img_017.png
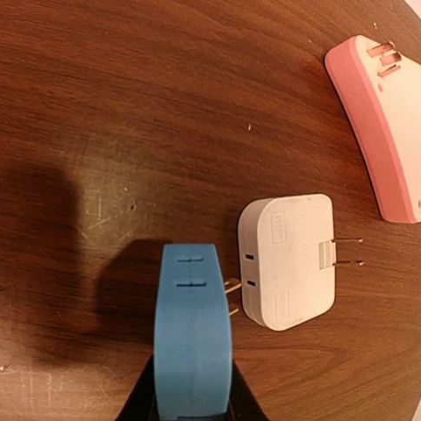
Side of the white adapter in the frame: right.
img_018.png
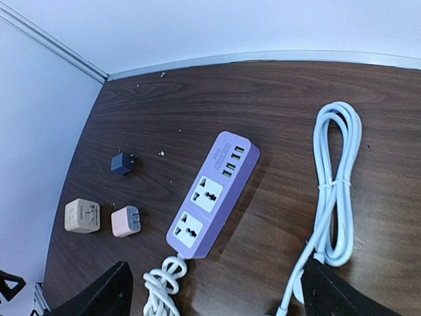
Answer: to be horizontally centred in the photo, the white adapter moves right.
